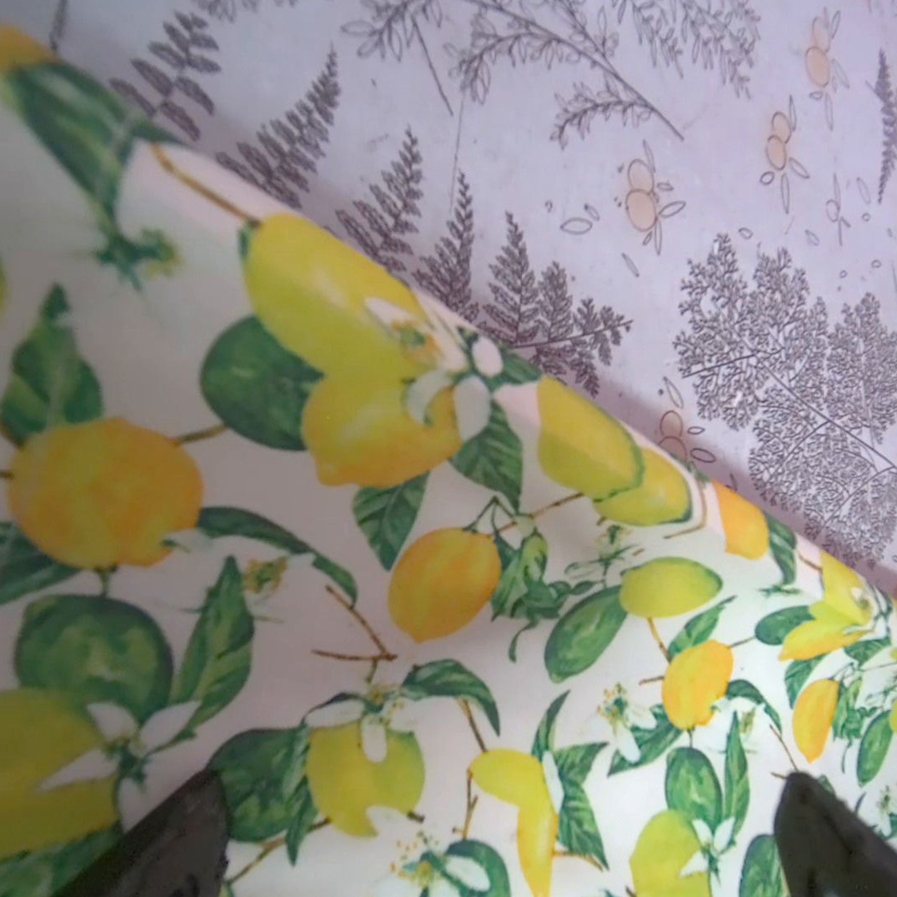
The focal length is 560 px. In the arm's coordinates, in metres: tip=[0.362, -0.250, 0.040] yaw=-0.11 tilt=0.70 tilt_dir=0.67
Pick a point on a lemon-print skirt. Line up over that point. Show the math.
Lemon-print skirt: pixel (258, 535)
Where the gripper would land: (446, 732)
Error right in the picture ≈ -0.037 m
Error up in the picture ≈ 0.040 m
Picture right, in the arm's axes = (cos(yaw), sin(yaw)) = (cos(-0.11), sin(-0.11)) = (0.994, -0.110)
Picture up, in the arm's axes = (-sin(yaw), cos(yaw)) = (0.110, 0.994)
Move = error right × picture right + error up × picture up = -0.037 × (0.994, -0.110) + 0.040 × (0.110, 0.994) = (-0.032, 0.044) m
Goal = tip + move = (0.362, -0.250) + (-0.032, 0.044) = (0.330, -0.206) m
Distance to move = √((-0.032)² + 0.044²) = 0.054 m
Lined up to begin with (within 0.02 m)? 0.054 ≥ 0.02, so no
